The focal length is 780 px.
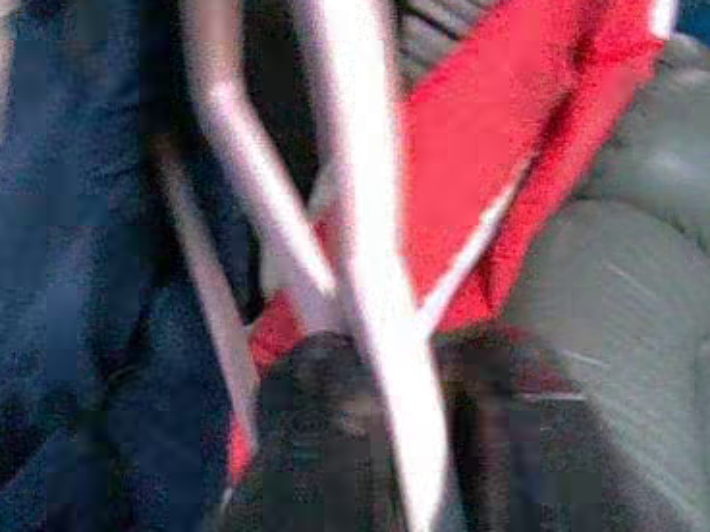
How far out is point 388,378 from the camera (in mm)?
79

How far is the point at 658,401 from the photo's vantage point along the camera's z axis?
671mm

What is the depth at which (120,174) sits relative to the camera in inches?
7.59

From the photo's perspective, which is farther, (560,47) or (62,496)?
(560,47)

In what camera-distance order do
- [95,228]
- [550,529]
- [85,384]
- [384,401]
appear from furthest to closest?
[85,384] > [95,228] > [384,401] > [550,529]

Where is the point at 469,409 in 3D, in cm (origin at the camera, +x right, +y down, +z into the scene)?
(1.1, 1.4, 7.3)

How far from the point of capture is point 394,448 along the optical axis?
75 millimetres

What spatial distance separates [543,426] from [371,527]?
0.058ft

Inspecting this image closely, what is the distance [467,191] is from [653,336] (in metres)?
0.345

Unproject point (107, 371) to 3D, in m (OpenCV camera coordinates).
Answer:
(-0.075, 0.032, 0.235)

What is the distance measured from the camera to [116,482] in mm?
248

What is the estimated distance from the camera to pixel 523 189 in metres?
0.558

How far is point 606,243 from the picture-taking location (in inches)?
32.26

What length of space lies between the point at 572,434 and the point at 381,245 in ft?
0.095

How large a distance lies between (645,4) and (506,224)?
18.5cm

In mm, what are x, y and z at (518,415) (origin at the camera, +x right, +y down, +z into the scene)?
(15, 13, 69)

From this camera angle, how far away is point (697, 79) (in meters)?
0.930

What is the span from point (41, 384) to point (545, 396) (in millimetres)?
212

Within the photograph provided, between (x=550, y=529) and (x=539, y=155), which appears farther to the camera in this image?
(x=539, y=155)

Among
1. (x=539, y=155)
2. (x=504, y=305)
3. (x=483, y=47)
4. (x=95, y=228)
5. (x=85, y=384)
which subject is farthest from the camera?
(x=504, y=305)

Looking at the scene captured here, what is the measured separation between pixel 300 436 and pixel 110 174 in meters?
0.139

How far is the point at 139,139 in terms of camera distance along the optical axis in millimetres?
189

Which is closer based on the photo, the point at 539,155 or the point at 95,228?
the point at 95,228
